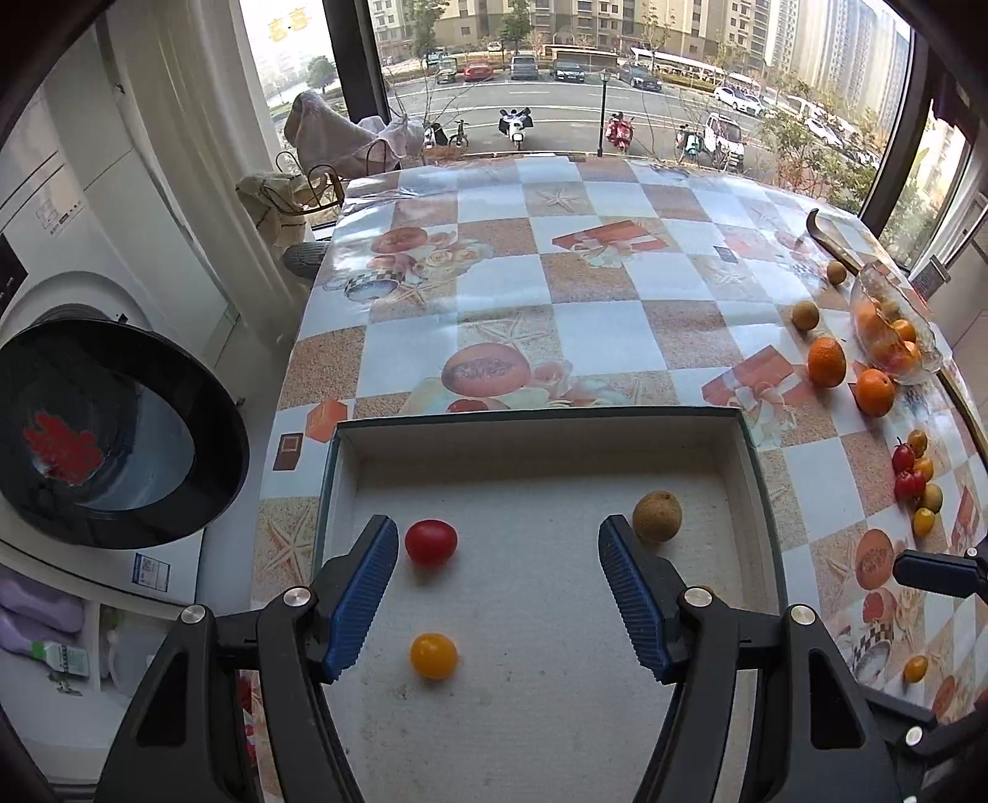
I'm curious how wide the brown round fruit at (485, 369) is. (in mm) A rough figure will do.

54

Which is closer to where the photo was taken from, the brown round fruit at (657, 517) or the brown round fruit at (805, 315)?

brown round fruit at (657, 517)

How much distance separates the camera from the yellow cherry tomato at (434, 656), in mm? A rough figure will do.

137

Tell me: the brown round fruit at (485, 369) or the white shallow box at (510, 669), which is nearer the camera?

white shallow box

